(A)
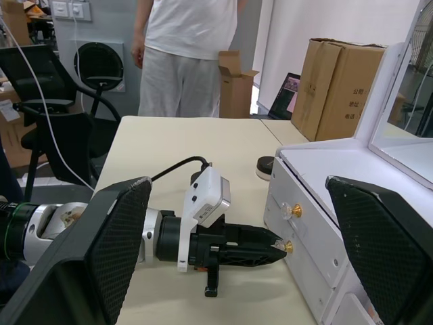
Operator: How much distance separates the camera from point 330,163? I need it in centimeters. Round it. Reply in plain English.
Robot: 31 cm from the camera.
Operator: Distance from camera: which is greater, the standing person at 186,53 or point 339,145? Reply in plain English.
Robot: That would be the standing person at 186,53.
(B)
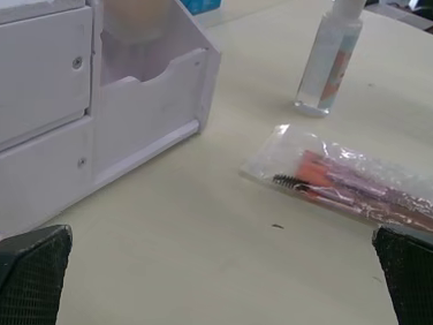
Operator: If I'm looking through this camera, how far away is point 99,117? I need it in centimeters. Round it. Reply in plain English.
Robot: Point 99,117 sits about 24 cm away.
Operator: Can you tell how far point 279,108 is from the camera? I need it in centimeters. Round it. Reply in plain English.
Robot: Looks like 40 cm.
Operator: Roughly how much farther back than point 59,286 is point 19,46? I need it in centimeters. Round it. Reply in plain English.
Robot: 8 cm farther.
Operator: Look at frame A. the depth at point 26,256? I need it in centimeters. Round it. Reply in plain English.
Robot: Point 26,256 sits about 26 cm away.
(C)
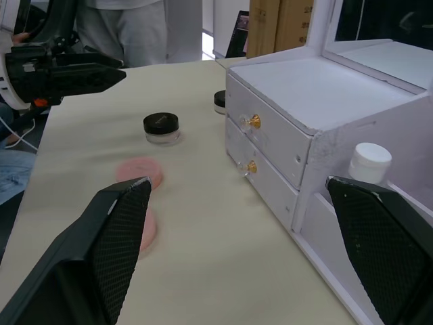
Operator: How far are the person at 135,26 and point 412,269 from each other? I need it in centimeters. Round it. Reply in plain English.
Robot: Estimated: 123 cm.
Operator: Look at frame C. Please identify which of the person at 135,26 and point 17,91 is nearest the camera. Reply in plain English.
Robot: That would be point 17,91.
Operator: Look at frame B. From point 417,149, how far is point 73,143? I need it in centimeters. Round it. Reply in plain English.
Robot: It's about 29 cm.
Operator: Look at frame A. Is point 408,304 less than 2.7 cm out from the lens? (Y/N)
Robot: N.
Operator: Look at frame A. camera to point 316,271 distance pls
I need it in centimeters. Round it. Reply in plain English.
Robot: It's 25 cm away.
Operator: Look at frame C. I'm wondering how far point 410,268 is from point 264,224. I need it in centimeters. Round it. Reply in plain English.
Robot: Around 22 cm.
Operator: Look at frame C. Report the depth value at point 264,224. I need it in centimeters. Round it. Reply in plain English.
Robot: It's 27 cm away.
